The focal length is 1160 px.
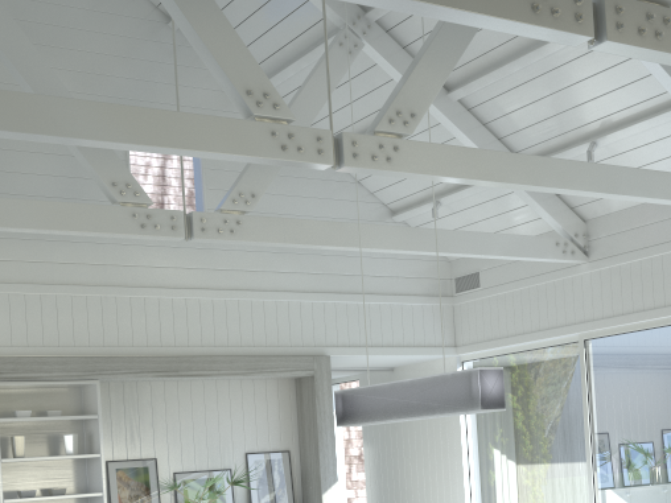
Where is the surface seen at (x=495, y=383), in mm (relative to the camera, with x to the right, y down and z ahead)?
(1025, 838, 7418)

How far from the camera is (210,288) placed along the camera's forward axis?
38.2ft

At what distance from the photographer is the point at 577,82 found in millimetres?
9659

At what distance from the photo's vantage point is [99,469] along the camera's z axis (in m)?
10.9

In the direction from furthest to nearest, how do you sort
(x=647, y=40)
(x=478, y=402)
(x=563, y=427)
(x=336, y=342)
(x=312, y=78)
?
(x=336, y=342), (x=563, y=427), (x=312, y=78), (x=478, y=402), (x=647, y=40)

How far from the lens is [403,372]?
13.9 meters

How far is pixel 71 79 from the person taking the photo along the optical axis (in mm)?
11376

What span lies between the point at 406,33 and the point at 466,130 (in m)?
0.99

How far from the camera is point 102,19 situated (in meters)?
11.6

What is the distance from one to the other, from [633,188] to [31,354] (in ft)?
18.2

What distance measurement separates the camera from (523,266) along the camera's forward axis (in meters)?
11.9

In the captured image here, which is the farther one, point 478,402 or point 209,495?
point 209,495

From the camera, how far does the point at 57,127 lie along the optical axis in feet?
20.8

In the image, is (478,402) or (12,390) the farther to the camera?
(12,390)

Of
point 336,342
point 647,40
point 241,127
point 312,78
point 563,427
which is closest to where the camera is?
point 647,40

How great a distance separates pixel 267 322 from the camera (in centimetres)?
1187

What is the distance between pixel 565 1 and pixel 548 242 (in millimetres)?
5936

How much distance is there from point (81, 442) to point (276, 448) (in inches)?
77.5

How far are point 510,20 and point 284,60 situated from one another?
6.79 m

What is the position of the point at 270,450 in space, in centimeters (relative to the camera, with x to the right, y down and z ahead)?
(-68, 205, 1200)

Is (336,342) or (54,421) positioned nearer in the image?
(54,421)

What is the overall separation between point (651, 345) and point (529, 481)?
2.31m

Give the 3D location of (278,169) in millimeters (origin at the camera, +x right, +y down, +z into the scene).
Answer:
(-444, -632, 9602)
